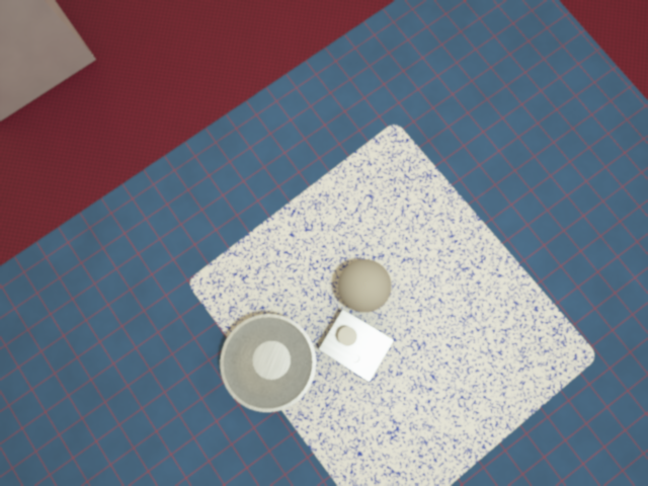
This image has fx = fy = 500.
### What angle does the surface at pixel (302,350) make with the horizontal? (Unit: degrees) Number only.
49

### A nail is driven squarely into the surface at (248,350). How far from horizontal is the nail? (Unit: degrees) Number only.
51

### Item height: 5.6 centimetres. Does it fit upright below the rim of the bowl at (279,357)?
No

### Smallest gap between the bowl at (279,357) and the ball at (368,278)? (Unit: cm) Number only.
5.8

